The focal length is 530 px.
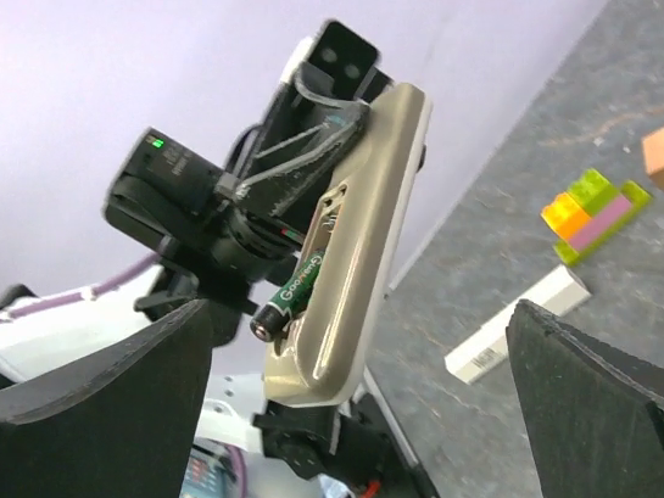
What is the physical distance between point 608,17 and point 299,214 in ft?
2.11

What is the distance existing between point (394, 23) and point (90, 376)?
741 mm

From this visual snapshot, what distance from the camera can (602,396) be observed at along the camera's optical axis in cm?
8.8

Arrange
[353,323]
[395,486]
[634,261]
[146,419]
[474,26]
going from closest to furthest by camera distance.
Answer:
[146,419] → [353,323] → [634,261] → [395,486] → [474,26]

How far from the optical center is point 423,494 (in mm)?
486

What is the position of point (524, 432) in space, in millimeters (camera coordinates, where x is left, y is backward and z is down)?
(-163, -433, 155)

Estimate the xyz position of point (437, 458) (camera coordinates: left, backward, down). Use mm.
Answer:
(-103, -499, 202)

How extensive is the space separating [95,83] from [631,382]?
2.421ft

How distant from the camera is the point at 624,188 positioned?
18.71 inches

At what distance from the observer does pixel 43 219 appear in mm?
726

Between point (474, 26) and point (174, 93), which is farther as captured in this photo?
point (474, 26)

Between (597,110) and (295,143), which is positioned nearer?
(295,143)

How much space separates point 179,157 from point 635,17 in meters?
0.60

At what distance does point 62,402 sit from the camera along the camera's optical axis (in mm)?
80

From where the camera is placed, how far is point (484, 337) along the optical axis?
0.50 metres

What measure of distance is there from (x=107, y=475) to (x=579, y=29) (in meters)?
0.90

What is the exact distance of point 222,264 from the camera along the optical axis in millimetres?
366

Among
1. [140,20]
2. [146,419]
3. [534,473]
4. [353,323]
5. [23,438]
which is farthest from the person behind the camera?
[140,20]

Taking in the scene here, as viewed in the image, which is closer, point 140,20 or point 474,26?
point 140,20

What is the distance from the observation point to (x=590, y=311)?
445 millimetres

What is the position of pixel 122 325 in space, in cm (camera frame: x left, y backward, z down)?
(16.0, -41.4, 5.9)

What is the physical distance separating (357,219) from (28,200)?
672 millimetres

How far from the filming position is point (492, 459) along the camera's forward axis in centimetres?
44.6
